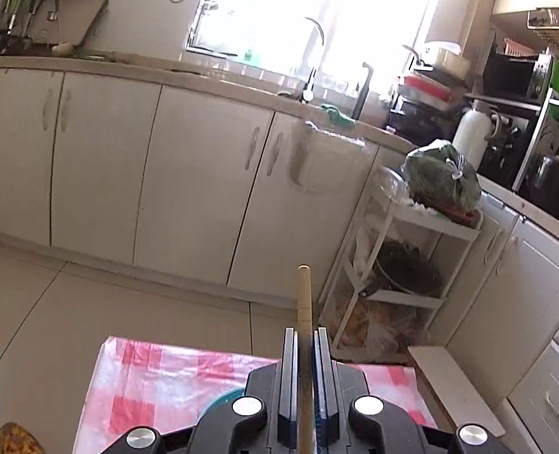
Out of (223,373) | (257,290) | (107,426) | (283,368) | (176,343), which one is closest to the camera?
(283,368)

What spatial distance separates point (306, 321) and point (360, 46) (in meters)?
1.706

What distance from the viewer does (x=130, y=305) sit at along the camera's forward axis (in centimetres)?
113.6

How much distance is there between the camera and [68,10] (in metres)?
1.137

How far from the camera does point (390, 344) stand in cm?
105.0

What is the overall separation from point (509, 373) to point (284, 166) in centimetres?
96.5

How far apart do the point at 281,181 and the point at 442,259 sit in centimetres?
66.8

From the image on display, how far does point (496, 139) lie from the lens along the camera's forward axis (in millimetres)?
1150

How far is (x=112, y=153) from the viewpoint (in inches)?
40.99

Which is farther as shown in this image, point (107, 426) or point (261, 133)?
point (261, 133)

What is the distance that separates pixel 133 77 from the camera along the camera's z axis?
0.950 metres

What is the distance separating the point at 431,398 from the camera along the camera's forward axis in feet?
2.531

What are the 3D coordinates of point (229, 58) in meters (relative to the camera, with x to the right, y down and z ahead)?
(-0.242, -0.801, 1.470)

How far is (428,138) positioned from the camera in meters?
1.401

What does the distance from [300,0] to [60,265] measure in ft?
5.229

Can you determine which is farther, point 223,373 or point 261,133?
point 261,133

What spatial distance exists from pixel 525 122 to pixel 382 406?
143.4 cm

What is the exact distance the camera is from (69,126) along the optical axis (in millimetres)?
978

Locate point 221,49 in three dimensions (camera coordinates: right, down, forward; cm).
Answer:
(-28.5, -85.6, 146.7)

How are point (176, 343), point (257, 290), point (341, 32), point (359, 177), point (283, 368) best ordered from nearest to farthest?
point (283, 368), point (176, 343), point (359, 177), point (257, 290), point (341, 32)

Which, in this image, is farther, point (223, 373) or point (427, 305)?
point (427, 305)

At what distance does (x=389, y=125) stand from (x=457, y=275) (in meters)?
0.777

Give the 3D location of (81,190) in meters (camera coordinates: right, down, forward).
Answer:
(-0.714, -0.140, 1.079)
